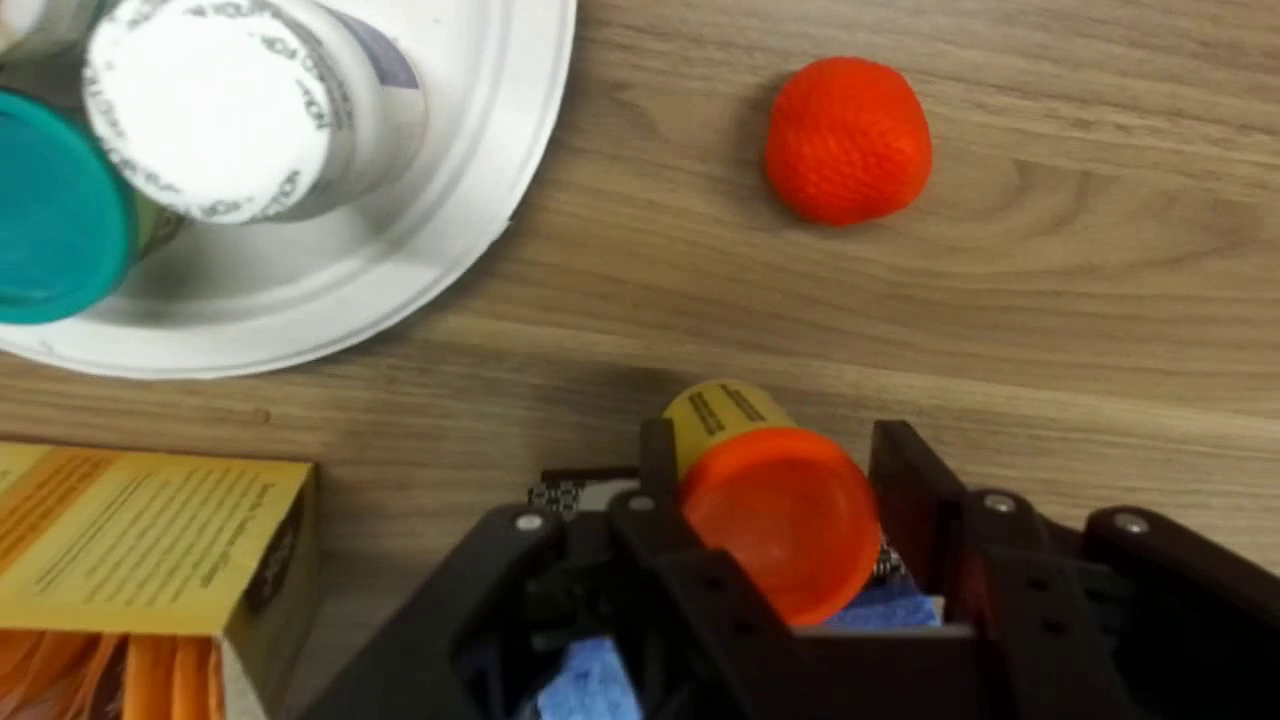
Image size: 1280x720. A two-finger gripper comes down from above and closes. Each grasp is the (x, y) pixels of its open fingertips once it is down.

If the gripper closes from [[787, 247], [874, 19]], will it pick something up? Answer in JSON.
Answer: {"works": true}

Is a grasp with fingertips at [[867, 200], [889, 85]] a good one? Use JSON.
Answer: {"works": false, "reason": "too_narrow"}

